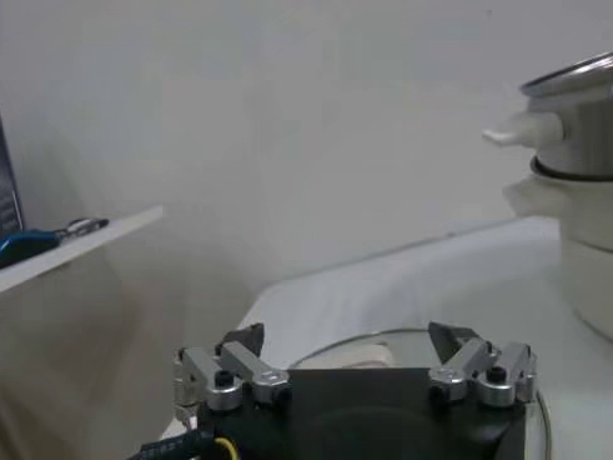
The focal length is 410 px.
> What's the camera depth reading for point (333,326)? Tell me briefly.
Estimated at 538 millimetres.
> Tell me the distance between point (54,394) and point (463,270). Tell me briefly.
I get 995 millimetres.
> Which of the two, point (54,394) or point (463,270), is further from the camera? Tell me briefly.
point (54,394)
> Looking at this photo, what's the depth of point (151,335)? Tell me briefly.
Estimated at 894 millimetres.
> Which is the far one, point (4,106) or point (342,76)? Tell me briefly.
That's point (4,106).
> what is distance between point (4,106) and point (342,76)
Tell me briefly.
That's roughly 660 millimetres.
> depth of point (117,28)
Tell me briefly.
It's about 726 millimetres away.
